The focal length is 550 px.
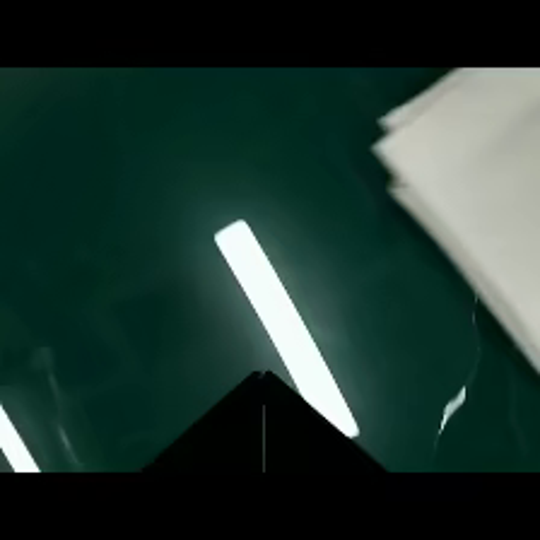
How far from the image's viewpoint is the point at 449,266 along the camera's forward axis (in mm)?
283

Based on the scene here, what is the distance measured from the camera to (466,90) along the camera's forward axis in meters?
0.257

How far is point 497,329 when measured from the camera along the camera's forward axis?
0.937ft
